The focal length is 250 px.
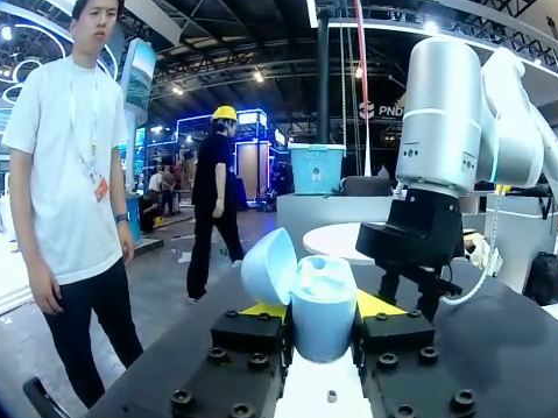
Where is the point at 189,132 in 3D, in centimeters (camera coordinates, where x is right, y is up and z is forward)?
(-246.3, 199.4, 605.3)

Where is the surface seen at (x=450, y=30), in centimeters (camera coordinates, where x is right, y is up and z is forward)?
(223.0, 249.2, 207.6)

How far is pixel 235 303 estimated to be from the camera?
0.467 m

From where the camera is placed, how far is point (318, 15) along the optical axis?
2475mm

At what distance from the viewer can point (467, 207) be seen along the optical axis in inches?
82.81

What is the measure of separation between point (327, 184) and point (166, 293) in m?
1.659

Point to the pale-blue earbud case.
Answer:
(323, 331)

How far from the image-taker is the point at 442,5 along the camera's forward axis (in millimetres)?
1785

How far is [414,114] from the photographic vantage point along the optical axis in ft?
0.717

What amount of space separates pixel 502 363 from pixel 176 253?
134.21 inches

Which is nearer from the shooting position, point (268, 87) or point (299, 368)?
point (299, 368)

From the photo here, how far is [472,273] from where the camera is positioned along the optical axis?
18.22 inches

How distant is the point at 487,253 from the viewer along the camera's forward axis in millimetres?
1013

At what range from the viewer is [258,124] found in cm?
566.9

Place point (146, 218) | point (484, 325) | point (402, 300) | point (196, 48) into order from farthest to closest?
point (196, 48) > point (146, 218) > point (402, 300) > point (484, 325)

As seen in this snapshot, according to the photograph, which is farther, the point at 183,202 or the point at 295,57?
the point at 183,202

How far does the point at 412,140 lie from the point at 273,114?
6.027m

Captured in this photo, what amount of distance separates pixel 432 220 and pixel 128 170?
3.266 meters
